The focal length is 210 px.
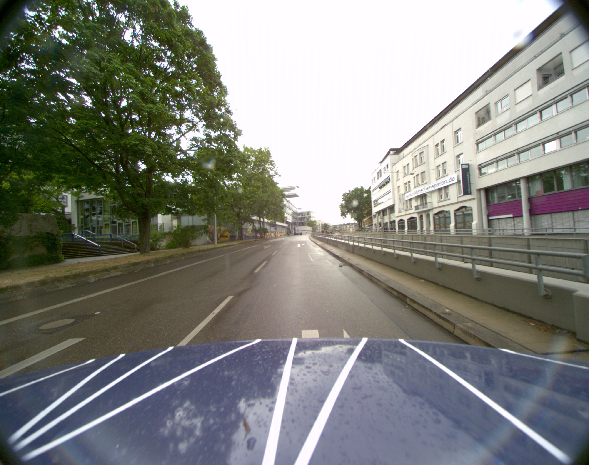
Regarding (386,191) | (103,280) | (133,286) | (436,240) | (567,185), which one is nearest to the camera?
(133,286)

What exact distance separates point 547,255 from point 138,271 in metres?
18.8

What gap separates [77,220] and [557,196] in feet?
206

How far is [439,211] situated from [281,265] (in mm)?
32625

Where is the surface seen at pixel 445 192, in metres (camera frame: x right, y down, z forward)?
(22.46, -6.38, 31.08)

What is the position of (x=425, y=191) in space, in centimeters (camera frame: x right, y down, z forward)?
(2171, -713, 3445)

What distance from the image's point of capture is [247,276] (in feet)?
26.8

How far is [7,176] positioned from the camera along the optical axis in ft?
23.7

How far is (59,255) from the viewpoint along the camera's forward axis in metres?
14.8

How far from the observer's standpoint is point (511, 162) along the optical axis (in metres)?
25.4

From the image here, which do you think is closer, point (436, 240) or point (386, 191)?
point (436, 240)

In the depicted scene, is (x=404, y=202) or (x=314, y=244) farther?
(x=404, y=202)

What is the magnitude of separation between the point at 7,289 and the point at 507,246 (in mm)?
20430

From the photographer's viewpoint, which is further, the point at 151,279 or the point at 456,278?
the point at 151,279

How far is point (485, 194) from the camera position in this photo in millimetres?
25079

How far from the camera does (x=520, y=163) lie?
2073cm

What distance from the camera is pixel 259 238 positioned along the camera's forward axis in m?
39.3

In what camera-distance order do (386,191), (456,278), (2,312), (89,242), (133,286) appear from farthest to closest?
(386,191) → (89,242) → (133,286) → (2,312) → (456,278)

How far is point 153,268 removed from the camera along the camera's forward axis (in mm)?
10804

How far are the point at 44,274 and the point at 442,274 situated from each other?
1457 cm

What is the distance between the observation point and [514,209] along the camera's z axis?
72.8 feet

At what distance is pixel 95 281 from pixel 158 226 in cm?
2114

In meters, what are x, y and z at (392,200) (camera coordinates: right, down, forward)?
(21.91, -7.75, 46.82)
